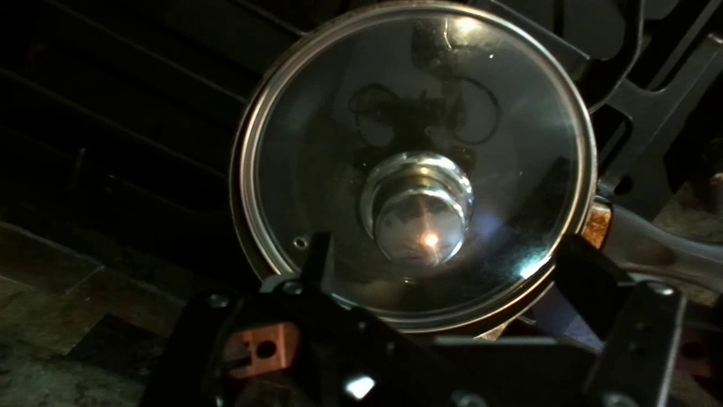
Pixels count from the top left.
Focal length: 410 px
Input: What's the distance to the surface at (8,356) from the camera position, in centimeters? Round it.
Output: 20
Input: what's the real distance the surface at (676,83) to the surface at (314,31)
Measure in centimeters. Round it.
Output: 24
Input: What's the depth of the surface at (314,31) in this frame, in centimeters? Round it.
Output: 20
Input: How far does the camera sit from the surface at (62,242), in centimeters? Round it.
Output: 34
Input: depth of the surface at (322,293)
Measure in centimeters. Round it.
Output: 11
